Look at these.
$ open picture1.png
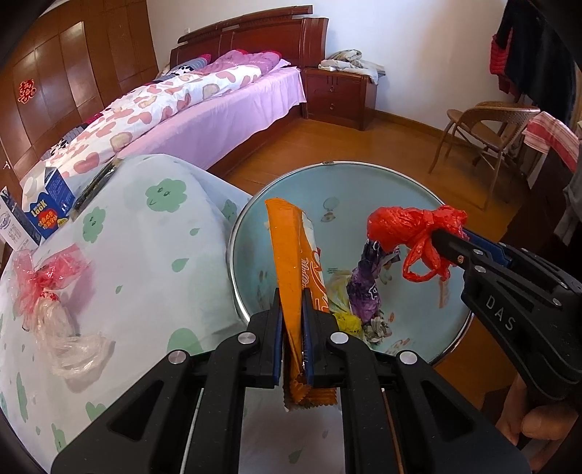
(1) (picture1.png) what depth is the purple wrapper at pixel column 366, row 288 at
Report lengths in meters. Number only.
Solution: 0.290
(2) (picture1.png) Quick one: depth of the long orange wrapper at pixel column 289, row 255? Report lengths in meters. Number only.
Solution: 0.120
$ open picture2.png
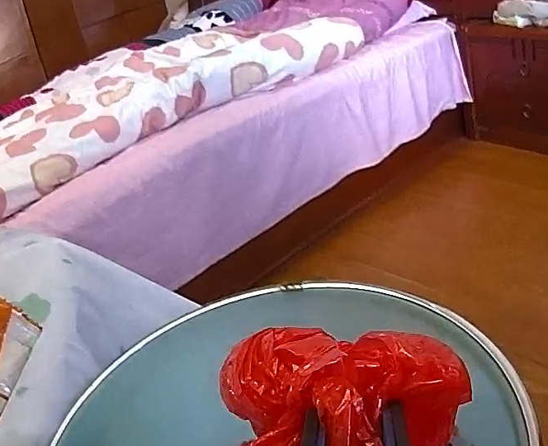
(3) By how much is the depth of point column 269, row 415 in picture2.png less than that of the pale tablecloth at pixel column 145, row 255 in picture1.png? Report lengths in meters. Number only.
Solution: 0.033
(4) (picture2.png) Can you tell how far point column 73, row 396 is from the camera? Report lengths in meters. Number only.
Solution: 0.244
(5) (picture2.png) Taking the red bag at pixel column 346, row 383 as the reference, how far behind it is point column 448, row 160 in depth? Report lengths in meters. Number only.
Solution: 1.625
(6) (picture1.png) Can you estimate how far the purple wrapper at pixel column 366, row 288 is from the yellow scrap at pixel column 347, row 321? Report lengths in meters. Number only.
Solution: 0.052
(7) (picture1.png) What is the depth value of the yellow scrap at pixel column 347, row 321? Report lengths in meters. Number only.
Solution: 0.278
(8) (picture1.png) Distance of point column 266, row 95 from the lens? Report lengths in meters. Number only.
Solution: 1.228
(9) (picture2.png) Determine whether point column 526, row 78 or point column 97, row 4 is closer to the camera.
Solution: point column 526, row 78
